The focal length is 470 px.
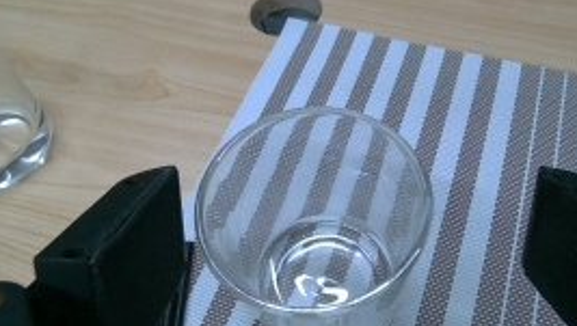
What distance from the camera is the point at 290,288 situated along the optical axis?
21.6 cm

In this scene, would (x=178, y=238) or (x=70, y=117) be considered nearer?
(x=178, y=238)

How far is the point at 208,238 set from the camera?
145 mm

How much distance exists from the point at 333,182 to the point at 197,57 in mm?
162

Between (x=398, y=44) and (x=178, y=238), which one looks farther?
(x=398, y=44)

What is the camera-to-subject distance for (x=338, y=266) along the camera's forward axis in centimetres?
21.8

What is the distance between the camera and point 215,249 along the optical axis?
0.486 ft

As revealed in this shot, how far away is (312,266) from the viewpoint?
0.220 metres

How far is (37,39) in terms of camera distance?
0.343 m

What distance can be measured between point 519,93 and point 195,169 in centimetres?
18.7

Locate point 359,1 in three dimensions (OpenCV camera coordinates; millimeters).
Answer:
(49, -110, 322)

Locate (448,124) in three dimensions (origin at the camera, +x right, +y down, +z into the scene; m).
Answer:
(0.089, -0.021, 0.256)

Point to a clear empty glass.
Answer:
(316, 234)

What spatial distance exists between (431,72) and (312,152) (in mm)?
136

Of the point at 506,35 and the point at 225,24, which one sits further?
the point at 225,24

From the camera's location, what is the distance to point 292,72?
0.292 metres

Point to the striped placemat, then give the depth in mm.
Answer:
(547, 147), 239 mm

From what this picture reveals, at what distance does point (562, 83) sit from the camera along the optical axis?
0.855 feet

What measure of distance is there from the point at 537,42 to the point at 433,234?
0.487ft
